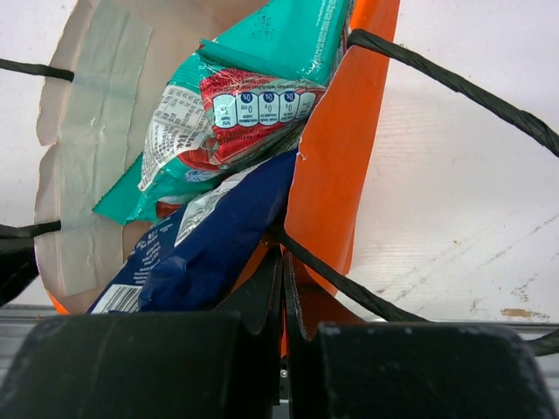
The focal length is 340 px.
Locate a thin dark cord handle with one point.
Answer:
(437,78)

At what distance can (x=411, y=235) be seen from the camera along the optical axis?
37.9 cm

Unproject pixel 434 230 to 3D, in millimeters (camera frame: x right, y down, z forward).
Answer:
(162, 17, 375)

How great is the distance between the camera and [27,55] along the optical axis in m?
0.421

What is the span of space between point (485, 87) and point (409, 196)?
13.7 centimetres

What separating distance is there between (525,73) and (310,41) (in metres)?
0.328

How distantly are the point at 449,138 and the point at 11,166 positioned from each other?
20.87 inches

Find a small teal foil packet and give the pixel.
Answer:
(288, 35)

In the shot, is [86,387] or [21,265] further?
[21,265]

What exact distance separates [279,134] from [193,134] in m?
0.034

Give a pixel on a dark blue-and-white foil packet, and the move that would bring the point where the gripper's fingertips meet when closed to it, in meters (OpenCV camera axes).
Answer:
(218, 249), offset (-0.020, -0.007, -0.042)

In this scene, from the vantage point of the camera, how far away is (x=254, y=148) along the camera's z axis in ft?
0.445

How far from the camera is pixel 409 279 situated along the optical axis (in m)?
0.383

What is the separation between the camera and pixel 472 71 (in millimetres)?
358

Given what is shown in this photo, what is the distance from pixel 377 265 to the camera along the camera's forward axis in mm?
386

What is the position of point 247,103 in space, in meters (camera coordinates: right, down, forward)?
(-0.014, -0.040, 0.124)

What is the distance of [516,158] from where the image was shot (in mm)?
358

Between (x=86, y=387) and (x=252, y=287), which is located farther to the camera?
(x=252, y=287)

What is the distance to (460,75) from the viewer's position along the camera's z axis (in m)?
0.357

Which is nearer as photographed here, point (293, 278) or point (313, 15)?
point (293, 278)
